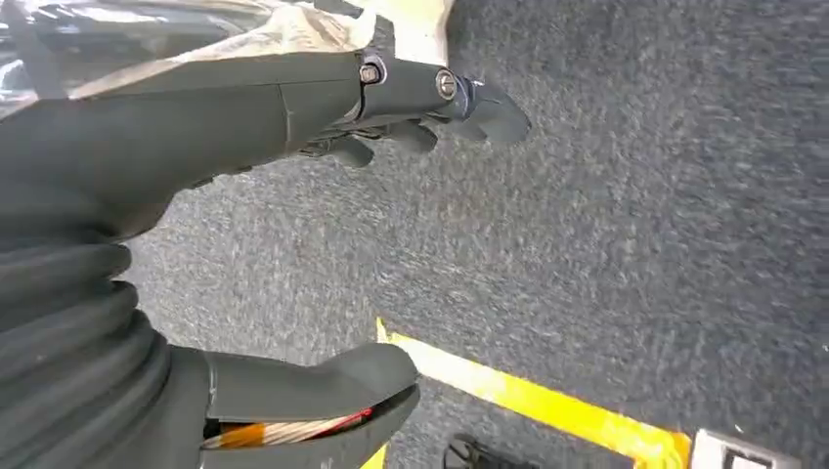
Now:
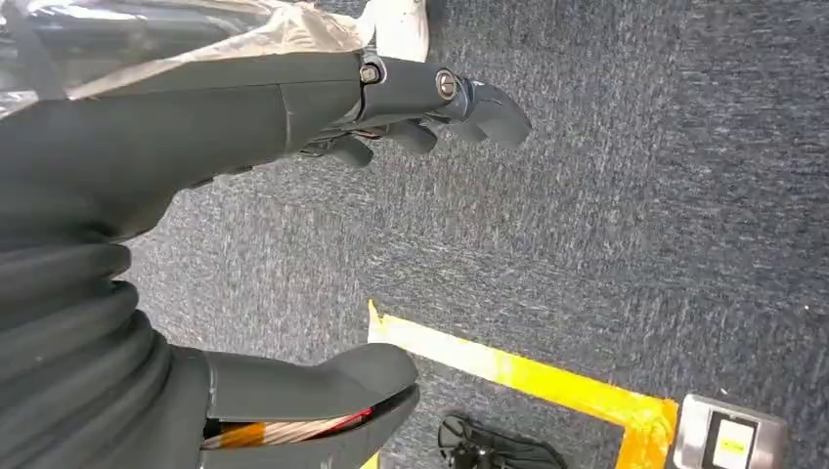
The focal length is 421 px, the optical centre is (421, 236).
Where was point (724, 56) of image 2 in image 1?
[747, 92]
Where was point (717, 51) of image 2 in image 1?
[739, 87]
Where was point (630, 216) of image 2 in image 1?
[646, 247]
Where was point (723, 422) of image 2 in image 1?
[737, 460]
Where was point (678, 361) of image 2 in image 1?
[692, 395]
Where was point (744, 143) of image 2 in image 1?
[765, 179]
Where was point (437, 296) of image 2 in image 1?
[447, 317]
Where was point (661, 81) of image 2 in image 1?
[682, 114]
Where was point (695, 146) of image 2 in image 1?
[715, 180]
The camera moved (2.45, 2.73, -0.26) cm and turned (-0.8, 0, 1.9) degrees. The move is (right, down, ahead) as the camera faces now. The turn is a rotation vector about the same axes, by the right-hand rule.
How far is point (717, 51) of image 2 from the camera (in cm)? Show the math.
Match in image 1: (739, 87)
Lens distortion: small
Corrected for the turn = (739, 87) rotated by (0.8, 0, -1.9) degrees = (735, 70)
Disparity in y = 70 - 51 = 19 px
Pixels from centre = 70 - 236 = -166 px
Depth = (focal length * move down - pixels from centre * move ahead) / disparity = (421 * 2.73 - (-166) * (-0.26)) / 19 = (1149.33 - 43.16) / 19 = 1106.17 / 19 = 58.2 cm
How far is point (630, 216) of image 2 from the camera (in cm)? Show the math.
Match in image 1: (646, 247)
Lens distortion: small
Corrected for the turn = (646, 247) rotated by (0.8, 0, -1.9) degrees = (646, 234)
Disparity in y = 234 - 216 = 18 px
Pixels from centre = 234 - 236 = -2 px
Depth = (focal length * move down - pixels from centre * move ahead) / disparity = (421 * 2.73 - (-2) * (-0.26)) / 18 = (1149.33 - 0.52) / 18 = 1148.81 / 18 = 63.8 cm
